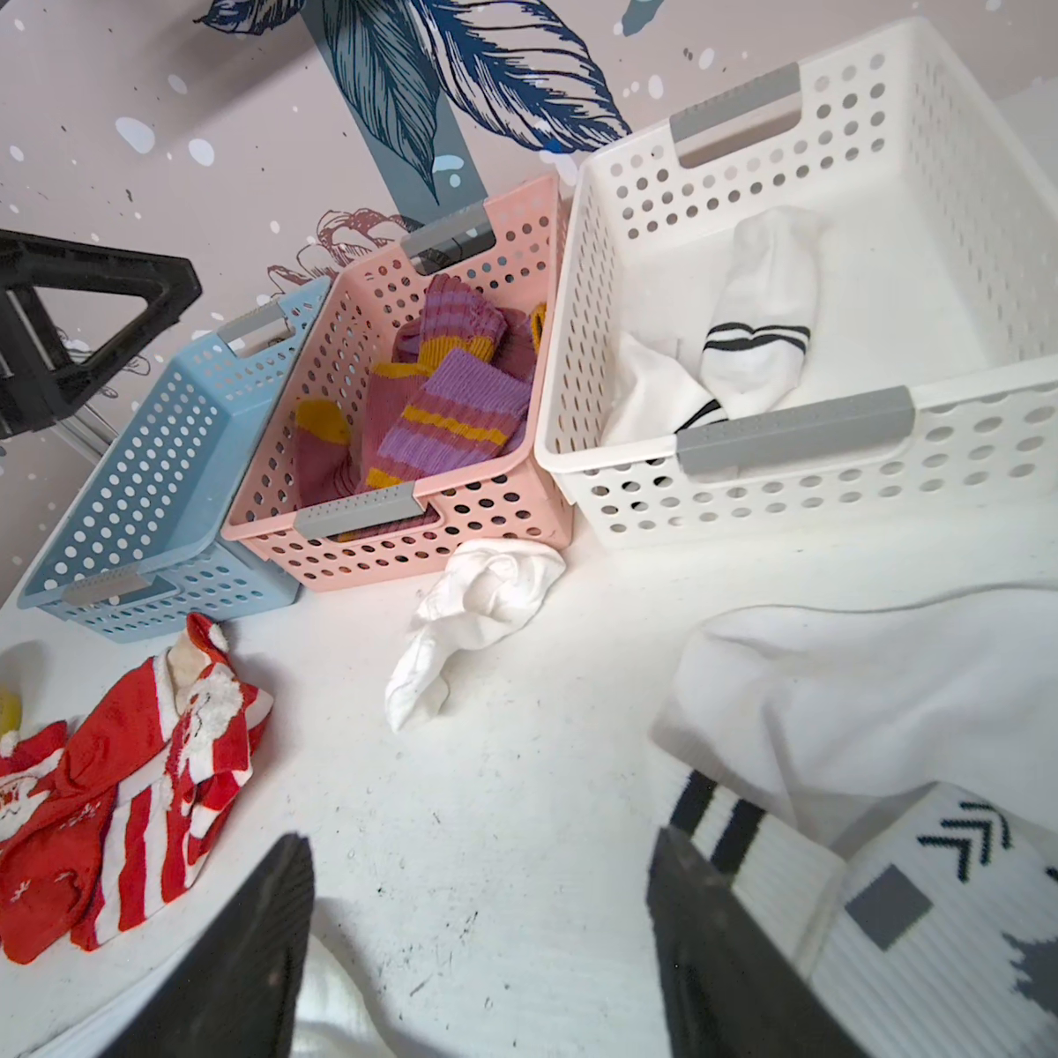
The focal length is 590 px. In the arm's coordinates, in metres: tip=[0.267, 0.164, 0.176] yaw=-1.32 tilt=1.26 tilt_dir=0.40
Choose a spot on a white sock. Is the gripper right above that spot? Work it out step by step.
White sock: at (757, 339)
Going straight down, the gripper lands at: (683, 1007)
Gap right in the picture ≈ 0.112 m
Gap up in the picture ≈ 0.278 m
Picture right, in the arm's axes = (cos(yaw), sin(yaw)) = (cos(-1.32), sin(-1.32)) = (0.248, -0.969)
Picture up, in the arm's axes = (-sin(yaw), cos(yaw)) = (0.969, 0.248)
Move = gap right * picture right + gap up * picture up = 0.112 * (0.248, -0.969) + 0.278 * (0.969, 0.248) = (0.297, -0.040) m
Target = tip + move = (0.267, 0.164) + (0.297, -0.040) = (0.564, 0.124) m
Length of the move = sqrt(0.297^2 + (-0.040)^2) = 0.300 m
Lined up (within 0.02 m)? 0.300 >= 0.02, so no
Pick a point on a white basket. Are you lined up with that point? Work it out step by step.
White basket: at (980, 328)
Going straight down, the gripper lands at: (683, 1007)
Gap right in the picture ≈ 0.207 m
Gap up in the picture ≈ 0.244 m
Picture right, in the arm's axes = (cos(yaw), sin(yaw)) = (cos(-1.32), sin(-1.32)) = (0.248, -0.969)
Picture up, in the arm's axes = (-sin(yaw), cos(yaw)) = (0.969, 0.248)
Move = gap right * picture right + gap up * picture up = 0.207 * (0.248, -0.969) + 0.244 * (0.969, 0.248) = (0.288, -0.140) m
Target = tip + move = (0.267, 0.164) + (0.288, -0.140) = (0.555, 0.024) m
Length of the move = sqrt(0.288^2 + (-0.140)^2) = 0.320 m
Lined up (within 0.02 m)? 0.320 >= 0.02, so no
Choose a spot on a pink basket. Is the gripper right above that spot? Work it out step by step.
Pink basket: at (499, 497)
Going straight down, the gripper lands at: (683, 1007)
Gap right in the picture ≈ -0.036 m
Gap up in the picture ≈ 0.192 m
Picture right, in the arm's axes = (cos(yaw), sin(yaw)) = (cos(-1.32), sin(-1.32)) = (0.248, -0.969)
Picture up, in the arm's axes = (-sin(yaw), cos(yaw)) = (0.969, 0.248)
Move = gap right * picture right + gap up * picture up = -0.036 * (0.248, -0.969) + 0.192 * (0.969, 0.248) = (0.177, 0.082) m
Target = tip + move = (0.267, 0.164) + (0.177, 0.082) = (0.444, 0.246) m
Length of the move = sqrt(0.177^2 + 0.082^2) = 0.195 m
Lined up (within 0.02 m)? 0.195 >= 0.02, so no
